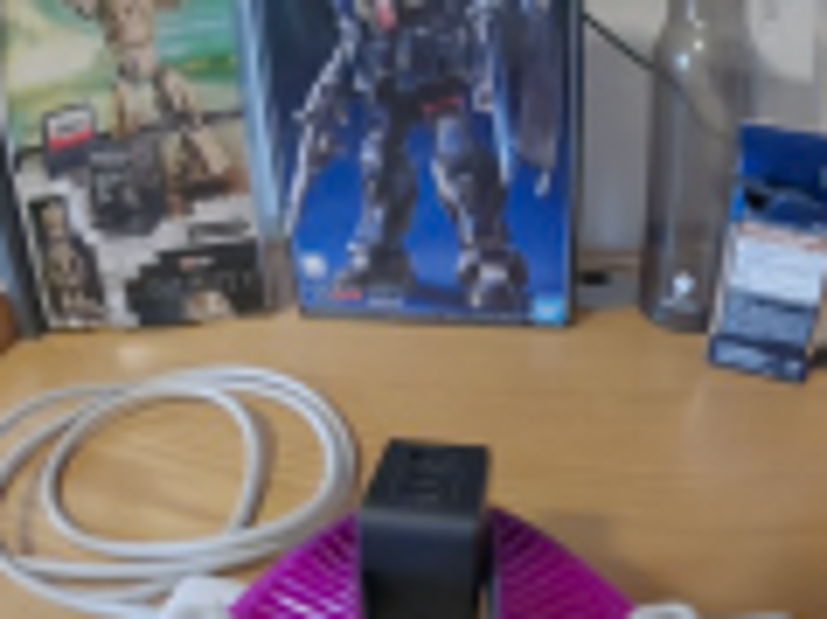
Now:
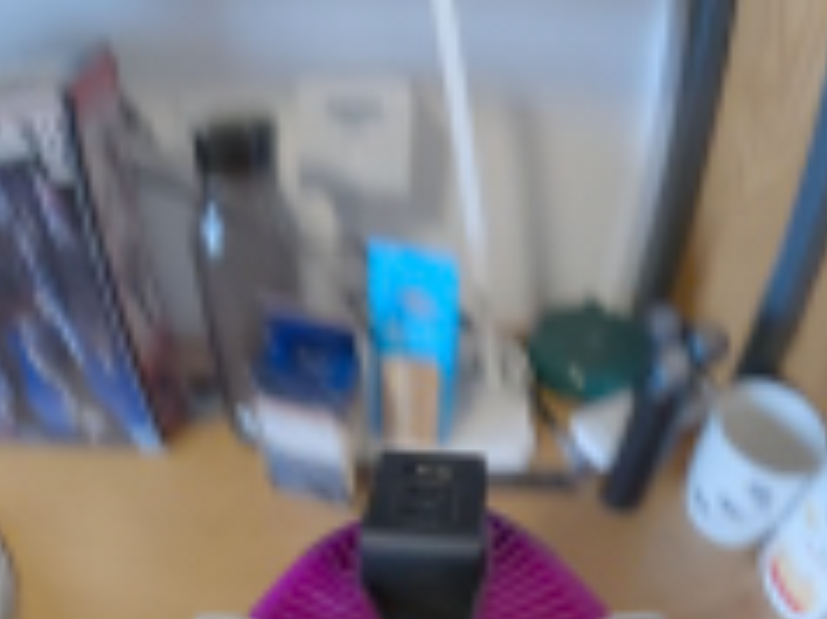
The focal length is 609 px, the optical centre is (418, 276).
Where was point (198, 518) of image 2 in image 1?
[627, 389]
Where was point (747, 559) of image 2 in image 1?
out of view
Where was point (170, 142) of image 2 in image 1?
hidden
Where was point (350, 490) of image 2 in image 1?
[805, 357]
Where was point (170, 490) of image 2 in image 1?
[582, 363]
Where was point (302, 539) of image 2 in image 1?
[758, 410]
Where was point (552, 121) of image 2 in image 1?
out of view
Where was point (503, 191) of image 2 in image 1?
out of view
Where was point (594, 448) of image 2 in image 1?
out of view
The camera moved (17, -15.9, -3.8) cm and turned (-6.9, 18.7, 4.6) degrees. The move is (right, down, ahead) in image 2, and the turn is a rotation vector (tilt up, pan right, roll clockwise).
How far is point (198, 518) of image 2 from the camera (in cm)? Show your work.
Same point in image 1: (627, 389)
Lens distortion: too large to triangulate
Depth: about 39.9 cm
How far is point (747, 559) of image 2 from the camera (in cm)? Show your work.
Same point in image 1: out of view, so can't triangulate
Depth: about 36.8 cm
